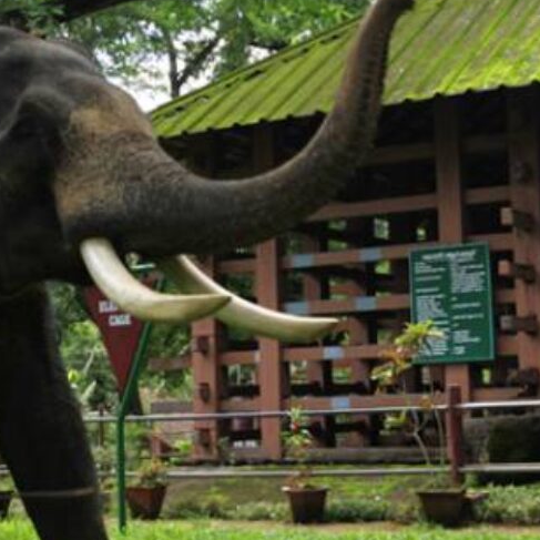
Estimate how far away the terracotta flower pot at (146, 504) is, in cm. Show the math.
Edge pixels: (126, 496), (165, 496)
Real size ≈ 33.9 cm
Size in the image = 165 − 126 = 39 px
Focal length ≈ 1380 px
Depth = focal length × real size ÷ size in the image = 1380 × 33.9 ÷ 39 = 1199.5 cm
